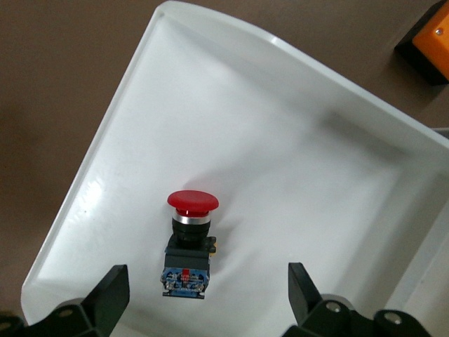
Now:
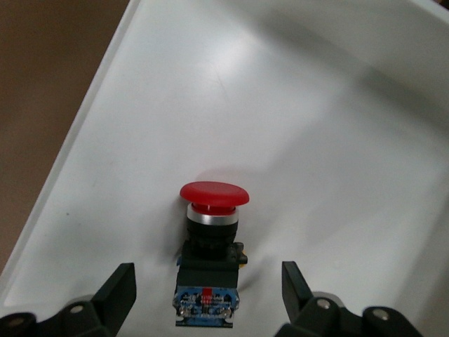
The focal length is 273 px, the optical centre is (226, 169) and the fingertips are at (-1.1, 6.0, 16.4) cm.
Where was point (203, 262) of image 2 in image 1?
[183, 251]
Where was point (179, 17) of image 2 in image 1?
[170, 65]
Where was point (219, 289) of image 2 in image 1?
[195, 270]
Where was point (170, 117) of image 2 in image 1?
[162, 141]
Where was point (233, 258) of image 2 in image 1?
[206, 248]
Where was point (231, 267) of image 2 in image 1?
[204, 255]
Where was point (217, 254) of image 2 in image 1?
[194, 245]
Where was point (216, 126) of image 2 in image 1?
[197, 148]
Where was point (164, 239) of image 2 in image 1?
[156, 231]
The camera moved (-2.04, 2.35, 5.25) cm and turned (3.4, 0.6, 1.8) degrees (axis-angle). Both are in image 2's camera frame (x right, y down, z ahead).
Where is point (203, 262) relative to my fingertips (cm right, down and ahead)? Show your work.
Same point in image 1: (183, 251)
Lens distortion: small
Without the rotation = (183, 251) rotated by (-3.4, -0.6, -1.8) degrees = (182, 271)
Shift in x = 182 − 203 = -21 px
Pixels from centre = 182 − 226 = -44 px
Depth = (focal length × move right − pixels from centre × move ahead) ÷ shift = (273 × (-2.04) − (-44) × 5.25) ÷ (-21) = (-556.92 − (-231)) ÷ (-21) = -325.92 ÷ (-21) = 15.5 cm
Right of the camera = (x − centre x) × depth ÷ focal length = (203 − 226) × 15.5 ÷ 273 = -1.3 cm
Down from the camera = (y − centre y) × depth ÷ focal length = (262 − 169) × 15.5 ÷ 273 = 5.3 cm
From the fingertips = (right, down, depth) − fingertips = (-1.3, 5.3, 15.5) − (-1.1, 6.0, 16.4) = (-0.2, -0.7, -0.9) cm
Between the fingers? yes
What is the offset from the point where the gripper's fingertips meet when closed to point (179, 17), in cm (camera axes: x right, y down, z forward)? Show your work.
Same point in image 1: (170, 65)
Lens distortion: small
Without the rotation = (170, 65) rotated by (-3.4, -0.6, -1.8) degrees = (165, 85)
Shift in y = 85 − 17 = 68 px
Pixels from centre = 85 − 169 = -84 px
Depth = (focal length × move down − pixels from centre × move ahead) ÷ shift = (273 × 2.35 − (-84) × 5.25) ÷ 68 = (641.55 − (-441)) ÷ 68 = 1082.55 ÷ 68 = 15.9 cm
Right of the camera ≈ -2.8 cm
Down from the camera ≈ -9.0 cm
From the fingertips = (right, down, depth) − fingertips = (-2.8, -9.0, 15.9) − (-1.1, 6.0, 16.4) = (-1.7, -15.0, -0.5) cm
Between the fingers? no
